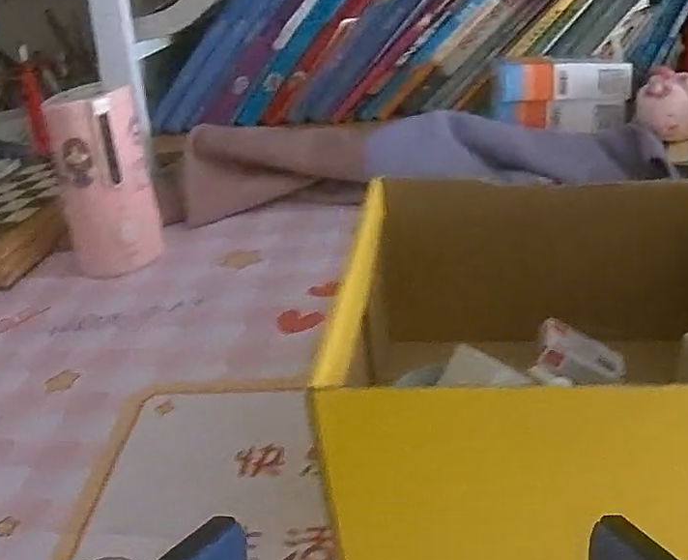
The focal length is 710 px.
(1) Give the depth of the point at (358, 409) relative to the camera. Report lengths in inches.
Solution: ~10.0 in.
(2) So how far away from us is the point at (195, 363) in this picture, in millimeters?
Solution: ~494 mm.
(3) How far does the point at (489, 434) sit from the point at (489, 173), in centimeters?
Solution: ~49.1 cm.
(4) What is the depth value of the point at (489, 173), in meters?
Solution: ~0.705 m.
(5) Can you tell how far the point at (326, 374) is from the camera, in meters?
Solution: ~0.268 m.
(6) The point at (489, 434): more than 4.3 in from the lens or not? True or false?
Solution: True.
